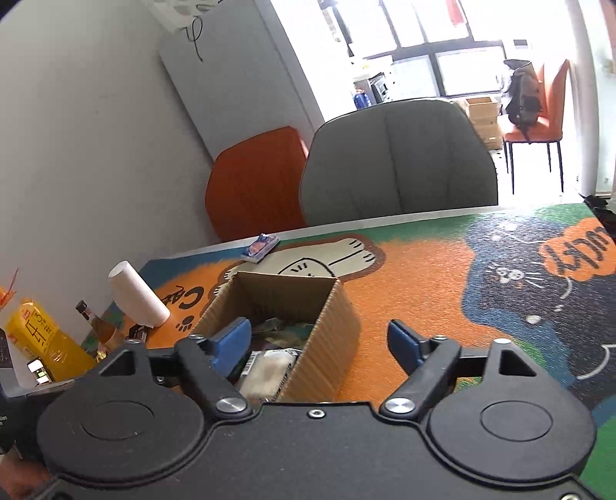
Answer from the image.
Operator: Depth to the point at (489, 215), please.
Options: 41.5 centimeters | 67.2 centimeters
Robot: 41.5 centimeters
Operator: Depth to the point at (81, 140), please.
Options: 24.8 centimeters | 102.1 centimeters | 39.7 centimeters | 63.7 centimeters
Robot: 63.7 centimeters
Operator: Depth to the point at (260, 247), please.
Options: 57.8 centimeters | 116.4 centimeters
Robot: 57.8 centimeters
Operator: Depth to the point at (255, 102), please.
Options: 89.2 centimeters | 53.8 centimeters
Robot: 89.2 centimeters
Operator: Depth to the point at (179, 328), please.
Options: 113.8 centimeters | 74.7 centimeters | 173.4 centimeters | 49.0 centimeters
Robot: 49.0 centimeters
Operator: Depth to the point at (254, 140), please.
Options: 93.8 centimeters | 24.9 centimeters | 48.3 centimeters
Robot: 93.8 centimeters
